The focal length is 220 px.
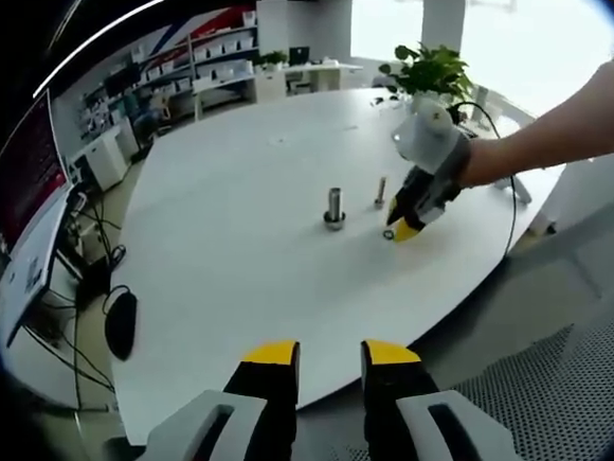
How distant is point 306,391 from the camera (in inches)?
7.84

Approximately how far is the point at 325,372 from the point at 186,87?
5.628 meters

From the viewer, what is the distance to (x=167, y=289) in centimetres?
30.0

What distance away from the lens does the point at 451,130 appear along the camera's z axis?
0.183m

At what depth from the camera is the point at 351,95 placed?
40.85 inches

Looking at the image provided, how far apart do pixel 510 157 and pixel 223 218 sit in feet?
1.514

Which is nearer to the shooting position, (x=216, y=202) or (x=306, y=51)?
(x=216, y=202)

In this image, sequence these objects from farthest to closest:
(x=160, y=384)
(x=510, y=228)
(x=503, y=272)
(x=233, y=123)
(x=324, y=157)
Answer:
(x=233, y=123), (x=324, y=157), (x=510, y=228), (x=503, y=272), (x=160, y=384)

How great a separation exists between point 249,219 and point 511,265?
0.491 metres

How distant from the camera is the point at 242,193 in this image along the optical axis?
0.451m

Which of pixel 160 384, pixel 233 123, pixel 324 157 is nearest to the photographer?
pixel 160 384

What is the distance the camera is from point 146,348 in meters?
0.232

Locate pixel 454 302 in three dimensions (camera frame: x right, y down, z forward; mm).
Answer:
(203, 98, 250)

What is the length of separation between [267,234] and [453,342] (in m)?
0.321

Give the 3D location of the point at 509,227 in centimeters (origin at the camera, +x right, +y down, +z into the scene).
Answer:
(43.1, -1.5, 33.4)

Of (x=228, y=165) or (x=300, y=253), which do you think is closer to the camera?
(x=300, y=253)

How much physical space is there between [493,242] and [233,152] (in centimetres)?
67.9

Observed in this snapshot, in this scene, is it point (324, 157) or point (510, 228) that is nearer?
point (510, 228)

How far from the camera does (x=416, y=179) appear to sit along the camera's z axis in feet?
0.940

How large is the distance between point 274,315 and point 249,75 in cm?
314.1

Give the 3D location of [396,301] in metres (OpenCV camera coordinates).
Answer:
(0.116, 0.092, 0.265)

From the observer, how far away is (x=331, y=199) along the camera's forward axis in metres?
0.327

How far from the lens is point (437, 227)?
1.143ft
